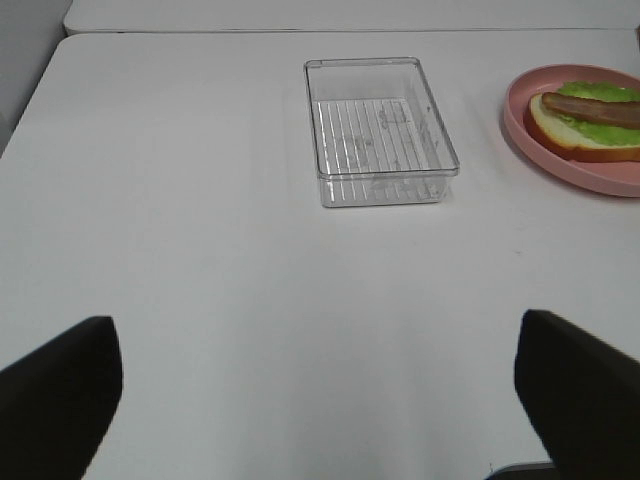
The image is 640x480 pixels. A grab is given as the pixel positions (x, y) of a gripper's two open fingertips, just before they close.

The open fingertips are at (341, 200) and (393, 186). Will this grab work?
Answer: No

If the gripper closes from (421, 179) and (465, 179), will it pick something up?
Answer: No

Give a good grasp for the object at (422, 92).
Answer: [[408, 126], [447, 125]]

